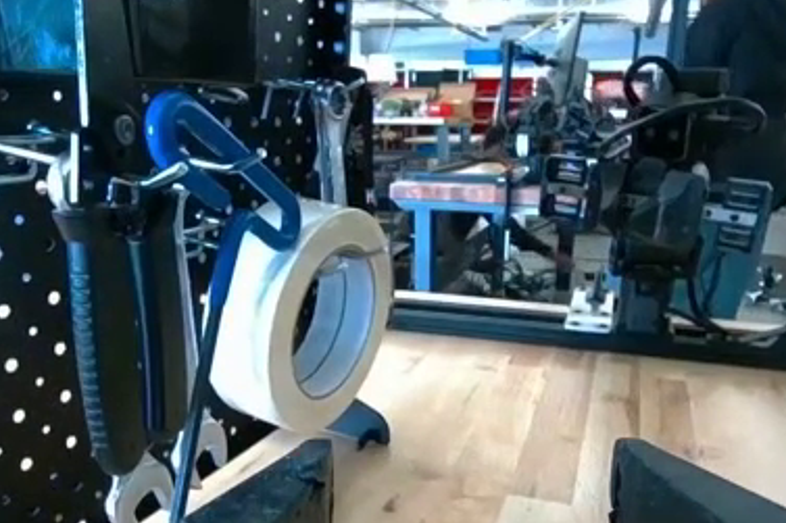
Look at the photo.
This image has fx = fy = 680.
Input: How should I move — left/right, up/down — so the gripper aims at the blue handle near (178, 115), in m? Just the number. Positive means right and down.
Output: (-0.088, -0.054)
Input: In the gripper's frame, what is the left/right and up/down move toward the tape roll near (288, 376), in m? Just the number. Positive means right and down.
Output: (-0.072, 0.061)
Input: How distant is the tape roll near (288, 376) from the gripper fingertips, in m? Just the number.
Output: 0.217
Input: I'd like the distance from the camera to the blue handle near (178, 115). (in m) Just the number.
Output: 0.213
